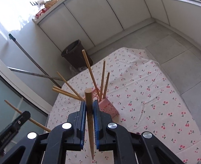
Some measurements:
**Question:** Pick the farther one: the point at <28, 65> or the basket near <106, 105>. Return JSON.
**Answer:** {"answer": "point at <28, 65>"}

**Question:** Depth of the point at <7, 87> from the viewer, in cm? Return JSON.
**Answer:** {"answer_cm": 44.1}

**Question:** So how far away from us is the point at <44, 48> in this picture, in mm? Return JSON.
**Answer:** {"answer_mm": 1035}

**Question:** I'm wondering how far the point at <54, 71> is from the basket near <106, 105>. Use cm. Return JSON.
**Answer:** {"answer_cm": 87.7}

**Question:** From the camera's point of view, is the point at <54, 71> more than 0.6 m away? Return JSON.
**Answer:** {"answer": true}

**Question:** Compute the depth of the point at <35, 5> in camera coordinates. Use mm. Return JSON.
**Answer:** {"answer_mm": 1116}

